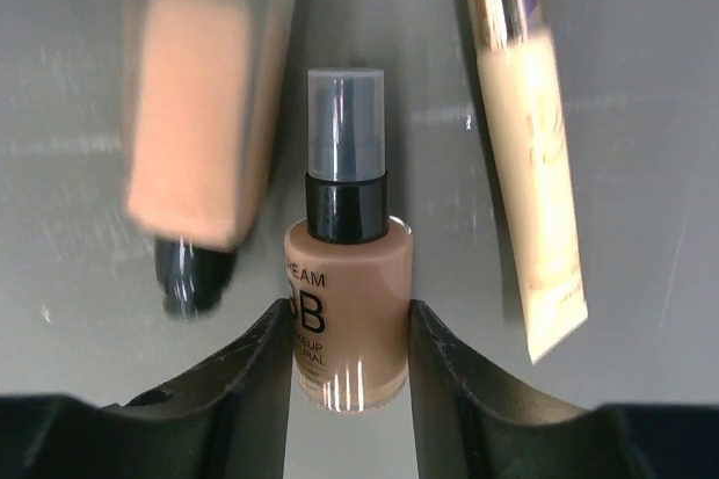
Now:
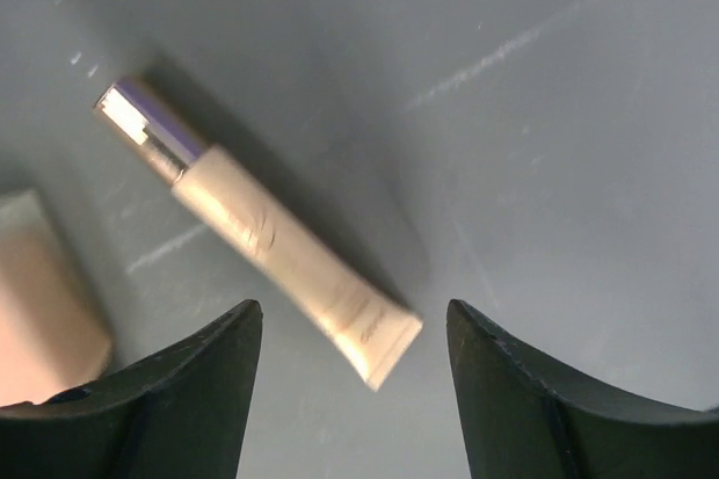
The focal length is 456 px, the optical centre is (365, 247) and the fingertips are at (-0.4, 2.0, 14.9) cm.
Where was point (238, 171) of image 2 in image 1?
[556, 67]
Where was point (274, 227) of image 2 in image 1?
[561, 145]
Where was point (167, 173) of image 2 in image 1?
[498, 33]
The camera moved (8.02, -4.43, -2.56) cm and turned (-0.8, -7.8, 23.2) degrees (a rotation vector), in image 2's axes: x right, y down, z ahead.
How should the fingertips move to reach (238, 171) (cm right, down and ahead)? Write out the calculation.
Same point in image 1: (556, 67)
Lens distortion: small
With the camera's turn undone = (556, 67) rotated by (0.8, 7.8, -23.2) degrees = (537, -28)
Shift in x = 537 - 238 = 299 px
Pixels from centre = 537 - 365 = 172 px
Depth = (focal length · move right - pixels from centre · move ahead) / shift = (456 · 8.02 - 172 · (-2.56)) / 299 = (3657.12 - (-440.32)) / 299 = 4097.44 / 299 = 13.7 cm
Right of the camera = (x - centre x) · depth / focal length = (238 - 365) · 13.7 / 456 = -3.8 cm
Down from the camera = (y - centre y) · depth / focal length = (171 - 247) · 13.7 / 456 = -2.3 cm
From the fingertips = (right, down, depth) - fingertips = (-3.8, -2.3, 13.7) - (-0.4, 2.0, 14.9) = (-3.4, -4.3, -1.2) cm
Between the fingers? no
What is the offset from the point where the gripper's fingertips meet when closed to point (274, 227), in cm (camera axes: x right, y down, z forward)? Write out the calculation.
Same point in image 1: (561, 145)
Lens distortion: small
With the camera's turn undone = (561, 145) rotated by (0.8, 7.8, -23.2) degrees = (576, 45)
Shift in x = 576 - 274 = 302 px
Pixels from centre = 576 - 365 = 211 px
Depth = (focal length · move right - pixels from centre · move ahead) / shift = (456 · 8.02 - 211 · (-2.56)) / 302 = (3657.12 - (-540.16)) / 302 = 4197.28 / 302 = 13.9 cm
Right of the camera = (x - centre x) · depth / focal length = (274 - 365) · 13.9 / 456 = -2.8 cm
Down from the camera = (y - centre y) · depth / focal length = (227 - 247) · 13.9 / 456 = -0.6 cm
From the fingertips = (right, down, depth) - fingertips = (-2.8, -0.6, 13.9) - (-0.4, 2.0, 14.9) = (-2.4, -2.6, -1.0) cm
Between the fingers? no
